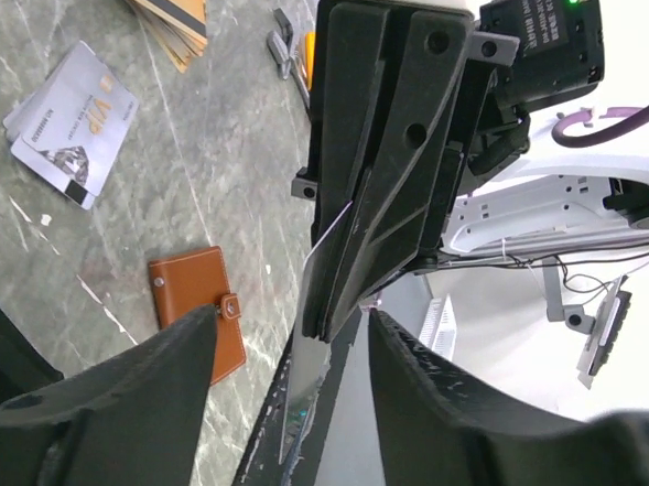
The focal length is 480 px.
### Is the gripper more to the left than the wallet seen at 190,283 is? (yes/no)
no

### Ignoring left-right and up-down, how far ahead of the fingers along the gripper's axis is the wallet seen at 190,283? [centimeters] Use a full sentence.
Along the tool axis, the wallet seen at 190,283 sits beyond the tool tip by 13.5 cm.

